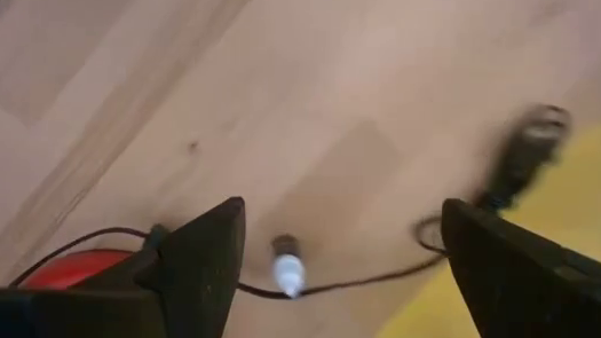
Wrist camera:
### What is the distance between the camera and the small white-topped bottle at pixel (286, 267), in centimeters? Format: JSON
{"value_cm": 22.2}

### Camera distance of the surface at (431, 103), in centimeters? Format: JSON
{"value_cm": 23.1}

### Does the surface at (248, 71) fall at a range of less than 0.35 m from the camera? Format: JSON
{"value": true}

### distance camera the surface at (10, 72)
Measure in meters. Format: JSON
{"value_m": 0.196}

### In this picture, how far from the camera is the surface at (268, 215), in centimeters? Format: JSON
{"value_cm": 24.1}

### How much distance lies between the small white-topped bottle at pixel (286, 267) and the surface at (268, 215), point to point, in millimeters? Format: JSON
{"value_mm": 36}

